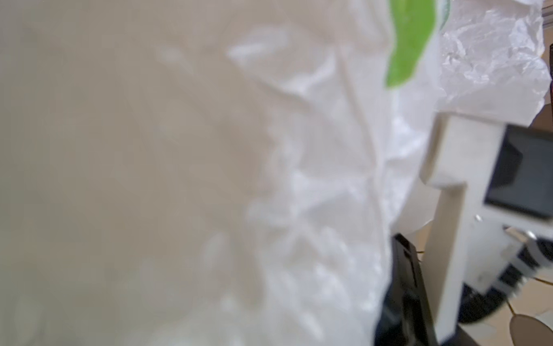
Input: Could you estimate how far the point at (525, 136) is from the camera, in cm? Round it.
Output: approx. 9 centimetres
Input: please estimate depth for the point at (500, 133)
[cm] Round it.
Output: approx. 9 centimetres
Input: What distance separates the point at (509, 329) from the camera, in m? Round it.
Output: approx. 0.60 metres
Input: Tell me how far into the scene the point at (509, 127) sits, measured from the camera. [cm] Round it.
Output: approx. 9 centimetres
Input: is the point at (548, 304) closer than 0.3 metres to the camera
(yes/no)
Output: no
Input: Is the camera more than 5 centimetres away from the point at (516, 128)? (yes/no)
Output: yes
